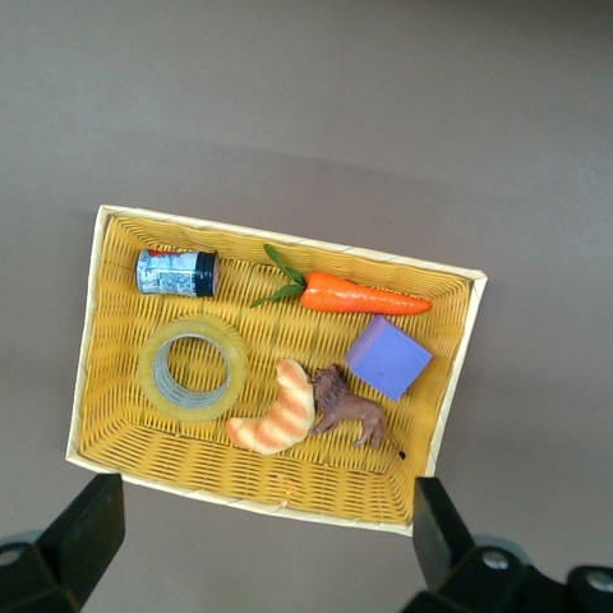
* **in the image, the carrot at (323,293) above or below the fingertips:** Above
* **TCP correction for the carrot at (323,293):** Right 1.3 in, then up 1.4 in
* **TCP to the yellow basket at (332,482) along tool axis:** 14.6 in
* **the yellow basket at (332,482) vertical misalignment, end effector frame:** Down 7.0 in
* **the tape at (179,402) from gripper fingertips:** 15.2 in
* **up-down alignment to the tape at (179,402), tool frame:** Down 3.3 in
